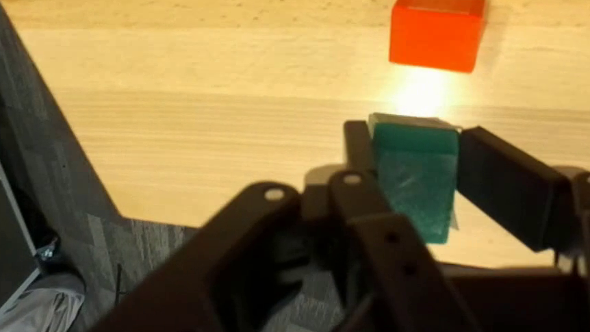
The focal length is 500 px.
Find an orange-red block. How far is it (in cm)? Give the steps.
Location: (439, 19)
Edge pixels: (390, 23), (481, 35)
Span in pixels = √((481 − 390)² + (35 − 23)²) = 92 px
Actual span ≈ 3.8 cm
Depth = focal length × actual span / span in pixels = 500 × 3.8 / 92 = 20.7 cm
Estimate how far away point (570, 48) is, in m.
0.219
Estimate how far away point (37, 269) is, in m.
2.073
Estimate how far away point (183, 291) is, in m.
0.087
